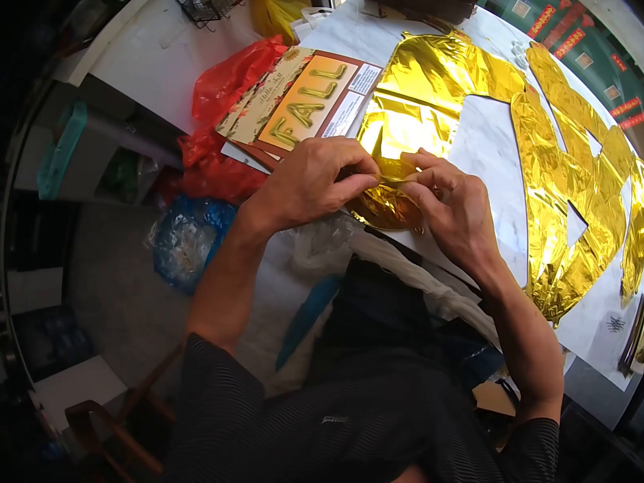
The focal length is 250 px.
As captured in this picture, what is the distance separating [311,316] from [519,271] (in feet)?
1.621

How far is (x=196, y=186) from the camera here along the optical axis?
0.727 metres

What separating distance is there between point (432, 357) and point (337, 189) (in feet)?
1.230

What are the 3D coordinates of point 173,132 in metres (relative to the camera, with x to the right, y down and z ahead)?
(-0.581, -0.427, 0.767)

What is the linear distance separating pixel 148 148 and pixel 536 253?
1.074 m

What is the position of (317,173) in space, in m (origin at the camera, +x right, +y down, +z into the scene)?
(-0.004, -0.060, 0.215)

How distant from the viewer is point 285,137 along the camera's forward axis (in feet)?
1.017

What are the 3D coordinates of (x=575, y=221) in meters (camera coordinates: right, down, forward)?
(0.417, -0.043, 0.247)

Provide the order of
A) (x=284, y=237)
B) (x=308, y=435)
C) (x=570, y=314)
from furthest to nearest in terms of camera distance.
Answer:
(x=284, y=237) > (x=570, y=314) > (x=308, y=435)

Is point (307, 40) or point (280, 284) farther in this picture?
point (280, 284)

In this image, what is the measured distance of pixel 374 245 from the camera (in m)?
0.462

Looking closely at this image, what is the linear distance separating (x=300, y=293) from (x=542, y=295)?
0.820m

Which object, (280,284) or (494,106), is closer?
(494,106)

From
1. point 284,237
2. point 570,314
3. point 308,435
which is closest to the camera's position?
point 308,435

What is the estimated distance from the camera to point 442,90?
0.286 meters

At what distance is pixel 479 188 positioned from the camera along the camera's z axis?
195 millimetres

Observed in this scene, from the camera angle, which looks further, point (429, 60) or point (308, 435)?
point (429, 60)

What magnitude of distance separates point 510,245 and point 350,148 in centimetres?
25.5

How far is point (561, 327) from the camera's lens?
0.247 m

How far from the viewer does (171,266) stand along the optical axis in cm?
78.2

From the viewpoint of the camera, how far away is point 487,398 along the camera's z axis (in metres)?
0.549

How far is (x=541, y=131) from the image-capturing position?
26.0 cm

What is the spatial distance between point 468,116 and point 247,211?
0.327 metres
